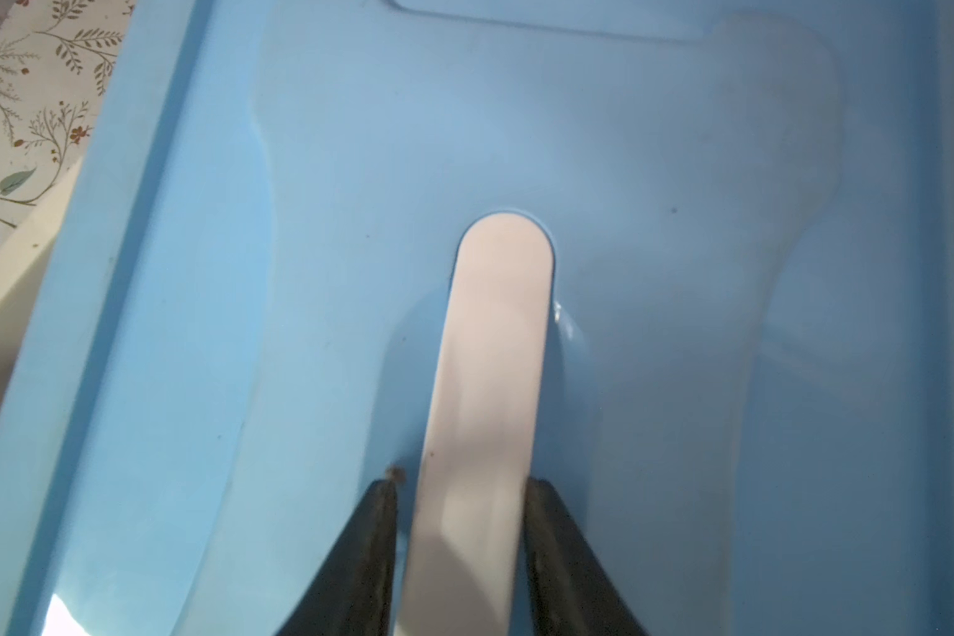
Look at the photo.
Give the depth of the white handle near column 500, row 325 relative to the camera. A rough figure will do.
99 millimetres

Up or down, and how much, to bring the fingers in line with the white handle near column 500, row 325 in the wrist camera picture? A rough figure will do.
up 32 millimetres

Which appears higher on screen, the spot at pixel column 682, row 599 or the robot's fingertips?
the robot's fingertips

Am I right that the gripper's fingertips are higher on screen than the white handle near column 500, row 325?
no

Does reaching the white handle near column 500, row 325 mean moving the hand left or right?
right

